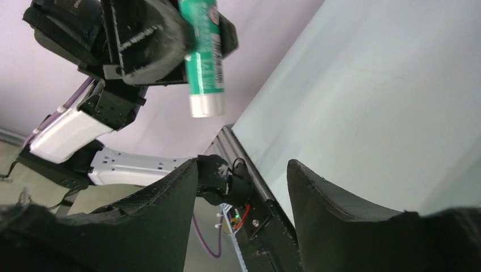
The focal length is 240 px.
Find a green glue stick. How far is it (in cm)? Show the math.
Location: (199, 12)
Opposite edges: (185, 59), (222, 55)
Apparent size = sqrt((222 - 185)**2 + (59 - 55)**2) = 37 px
Real size ~ 2.0 cm
Depth = focal length * real size / apparent size = 240 * 2.0 / 37 = 13.0 cm
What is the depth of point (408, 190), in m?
0.318
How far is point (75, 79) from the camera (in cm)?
61.0
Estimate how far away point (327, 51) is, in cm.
57.4
